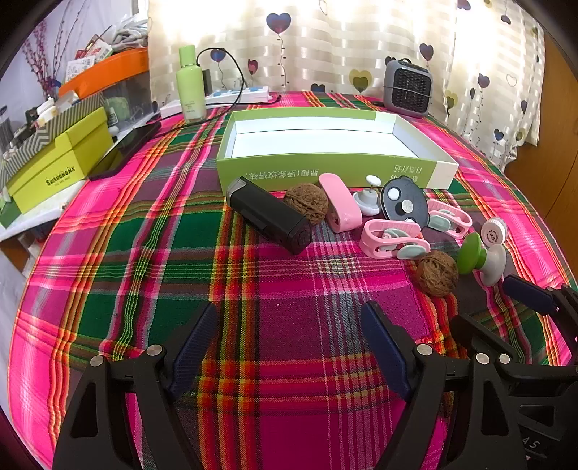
The surface at (301, 278) is at a depth of 5 inches.
The z-distance from the camera to the surface at (135, 298) is 5 inches.
Looking through the camera, the surface at (211, 332) is about 4 inches away.
The camera is separated from the surface at (307, 122) by 10 inches.
